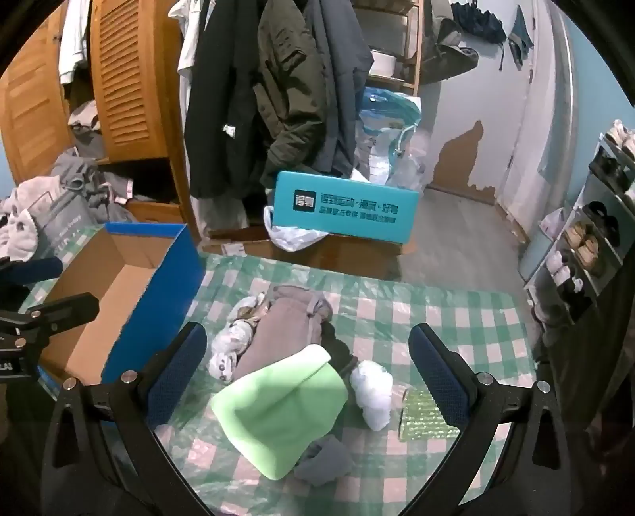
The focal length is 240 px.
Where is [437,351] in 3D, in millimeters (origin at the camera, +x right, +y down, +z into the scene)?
(49, 36, 79)

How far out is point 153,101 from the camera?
55.6cm

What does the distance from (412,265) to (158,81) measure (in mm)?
1189

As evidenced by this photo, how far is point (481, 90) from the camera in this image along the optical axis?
954 millimetres

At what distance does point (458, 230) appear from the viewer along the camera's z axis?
1192 mm

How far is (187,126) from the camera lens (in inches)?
22.07

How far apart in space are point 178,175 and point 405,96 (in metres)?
0.778

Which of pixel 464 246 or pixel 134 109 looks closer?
pixel 134 109

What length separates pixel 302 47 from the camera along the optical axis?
384 millimetres

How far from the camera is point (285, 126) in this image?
53.3 cm

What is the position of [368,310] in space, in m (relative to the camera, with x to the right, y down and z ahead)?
(0.098, 0.086, 0.381)

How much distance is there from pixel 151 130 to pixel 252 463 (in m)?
0.929

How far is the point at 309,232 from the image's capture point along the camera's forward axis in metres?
0.594

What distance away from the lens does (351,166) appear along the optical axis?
54.0cm

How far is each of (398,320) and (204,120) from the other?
0.652m

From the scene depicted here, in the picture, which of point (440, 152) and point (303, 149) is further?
point (440, 152)
